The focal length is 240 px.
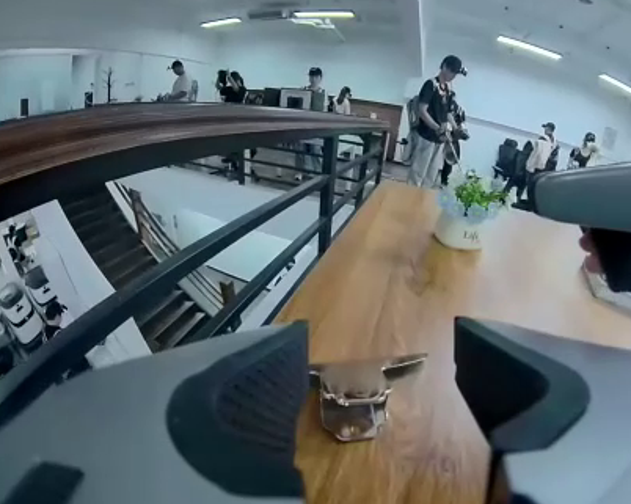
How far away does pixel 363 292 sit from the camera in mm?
340

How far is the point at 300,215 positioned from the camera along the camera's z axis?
9.230 feet

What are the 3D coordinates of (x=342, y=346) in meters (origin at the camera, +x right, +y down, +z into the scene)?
(0.027, 0.106, 0.264)

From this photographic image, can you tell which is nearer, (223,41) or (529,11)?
(529,11)

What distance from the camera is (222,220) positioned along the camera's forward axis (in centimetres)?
323.6

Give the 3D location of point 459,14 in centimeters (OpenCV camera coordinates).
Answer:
(219.1, -399.6, 222.7)

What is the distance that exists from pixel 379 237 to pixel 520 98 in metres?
5.153

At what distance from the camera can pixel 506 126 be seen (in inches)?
123.63

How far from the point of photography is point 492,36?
236.2cm

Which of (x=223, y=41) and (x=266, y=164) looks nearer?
(x=266, y=164)

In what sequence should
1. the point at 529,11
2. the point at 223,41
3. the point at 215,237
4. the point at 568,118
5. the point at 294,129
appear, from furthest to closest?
1. the point at 223,41
2. the point at 568,118
3. the point at 529,11
4. the point at 294,129
5. the point at 215,237

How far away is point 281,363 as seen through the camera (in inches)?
3.13

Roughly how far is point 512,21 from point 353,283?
5.045 meters

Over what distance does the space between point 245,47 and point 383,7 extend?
315.5 centimetres

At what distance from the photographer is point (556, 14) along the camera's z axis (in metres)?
1.138

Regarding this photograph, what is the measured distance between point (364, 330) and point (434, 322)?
9.4cm

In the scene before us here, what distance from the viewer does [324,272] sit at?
377 mm
